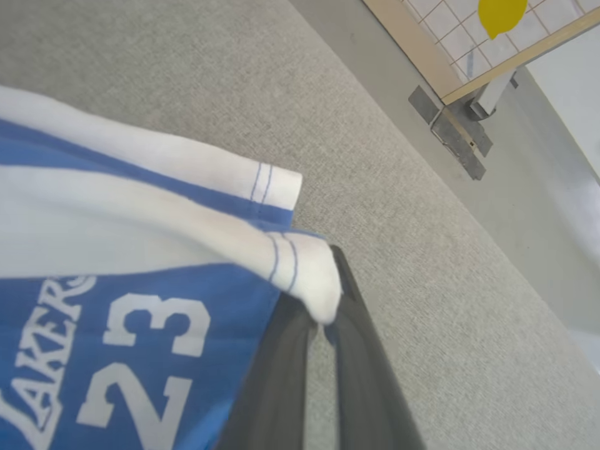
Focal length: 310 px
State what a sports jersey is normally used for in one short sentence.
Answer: It is worn on the upper body for playing a sport or supporting a team.
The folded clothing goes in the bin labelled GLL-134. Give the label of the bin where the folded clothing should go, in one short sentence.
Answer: The folded clothing should go in the bin labelled GLL-134.
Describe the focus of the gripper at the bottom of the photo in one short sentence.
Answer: The gripper looks blurry and out of focus.
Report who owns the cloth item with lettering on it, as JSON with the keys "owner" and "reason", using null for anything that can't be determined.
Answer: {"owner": null, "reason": "The photo does not show who owns it."}
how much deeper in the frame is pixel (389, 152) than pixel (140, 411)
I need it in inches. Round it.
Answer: 3 inches
